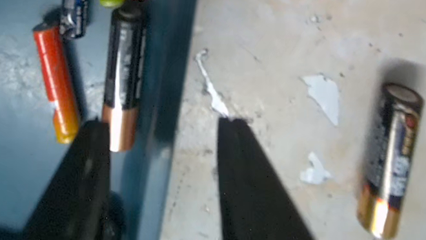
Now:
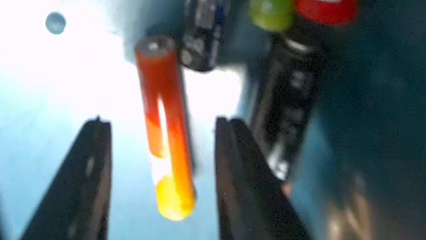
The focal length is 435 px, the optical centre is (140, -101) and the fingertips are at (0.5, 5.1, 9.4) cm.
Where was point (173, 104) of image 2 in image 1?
[58, 63]
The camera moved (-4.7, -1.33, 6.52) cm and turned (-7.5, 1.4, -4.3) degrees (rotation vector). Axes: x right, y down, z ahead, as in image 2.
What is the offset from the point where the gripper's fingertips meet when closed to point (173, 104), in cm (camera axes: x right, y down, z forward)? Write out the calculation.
Match in image 1: (58, 63)
Lens distortion: small
With the camera's turn undone = (58, 63) rotated by (7.5, -1.4, 4.3) degrees = (41, -5)
Disparity in x = 41 - 173 = -132 px
Pixels from centre = 41 - 140 = -99 px
Depth = (focal length * move right - pixels from centre * move ahead) / disparity = (435 * (-4.7) - (-99) * 6.52) / (-132) = (-2044.5 - (-645.48)) / (-132) = -1399.02 / (-132) = 10.6 cm
Right of the camera ~ 0.8 cm
Down from the camera ~ 4.7 cm
Offset = (right, down, depth) - fingertips = (0.8, 4.7, 10.6) - (0.5, 5.1, 9.4) = (0.3, -0.4, 1.2) cm
Between the fingers? maybe
